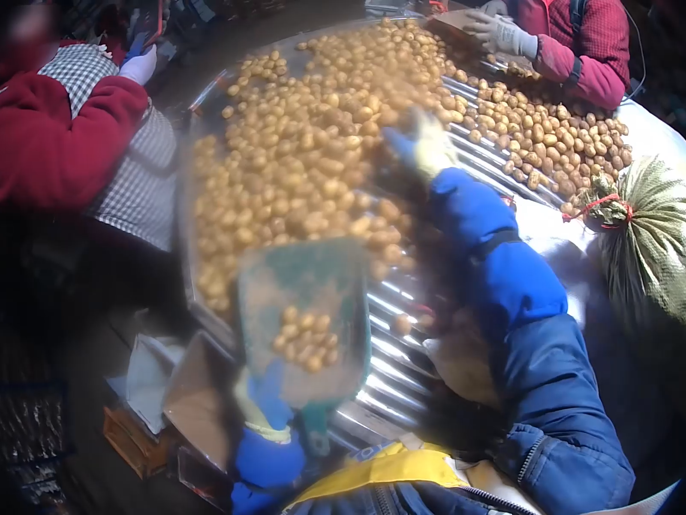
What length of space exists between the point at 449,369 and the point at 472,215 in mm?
229

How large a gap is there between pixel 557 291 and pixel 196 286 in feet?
1.86

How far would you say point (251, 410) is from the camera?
0.31 m

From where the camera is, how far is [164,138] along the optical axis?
485mm

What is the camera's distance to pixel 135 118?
31.1 centimetres

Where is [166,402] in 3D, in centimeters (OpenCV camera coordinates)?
(-40.1, 33.0, 43.3)

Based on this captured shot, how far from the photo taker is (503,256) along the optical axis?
0.828 ft

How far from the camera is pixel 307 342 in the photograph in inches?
15.19

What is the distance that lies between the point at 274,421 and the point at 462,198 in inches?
15.41

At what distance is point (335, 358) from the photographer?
37.8cm

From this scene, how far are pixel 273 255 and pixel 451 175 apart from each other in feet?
0.91

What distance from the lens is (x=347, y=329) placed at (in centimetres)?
38.0

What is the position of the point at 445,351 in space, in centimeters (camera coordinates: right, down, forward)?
(15.2, 14.0, 35.5)

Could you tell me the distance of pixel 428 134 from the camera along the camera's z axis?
0.38 meters

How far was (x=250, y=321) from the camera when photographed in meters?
0.37

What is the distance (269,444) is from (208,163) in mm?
559

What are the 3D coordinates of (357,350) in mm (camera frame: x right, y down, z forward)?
(21, 131, 358)
